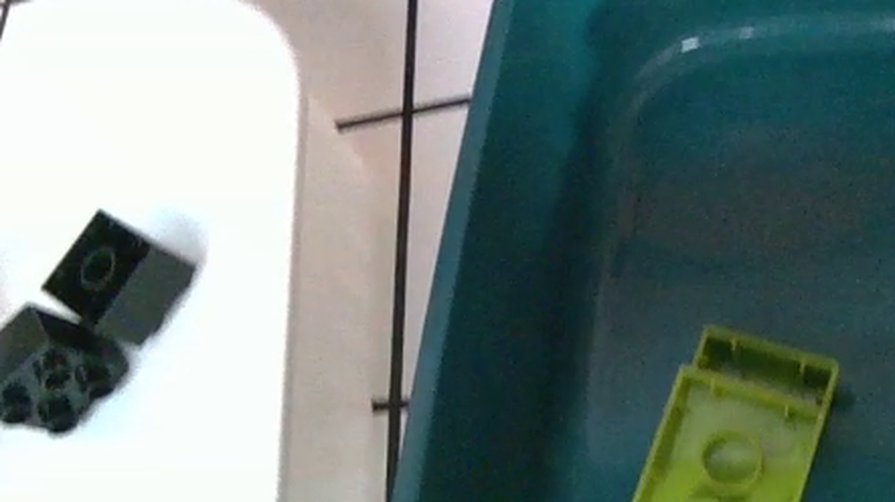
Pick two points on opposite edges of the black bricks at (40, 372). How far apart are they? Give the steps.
Physical size ≈ 3.7 cm
Endpoints: (0, 329), (83, 418)
Size in pixels = √((83 − 0)² + (418 − 329)²) = 122 px
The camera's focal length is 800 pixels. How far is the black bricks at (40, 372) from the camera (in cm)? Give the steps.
Distance = focal length × physical size / size in pixels = 800 × 3.7 / 122 = 24.3 cm
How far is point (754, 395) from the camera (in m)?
0.170
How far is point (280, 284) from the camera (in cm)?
17.7
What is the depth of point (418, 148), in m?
0.262
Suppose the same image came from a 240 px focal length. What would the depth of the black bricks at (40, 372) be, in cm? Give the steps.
Distance = focal length × physical size / size in pixels = 240 × 3.7 / 122 = 7.3 cm
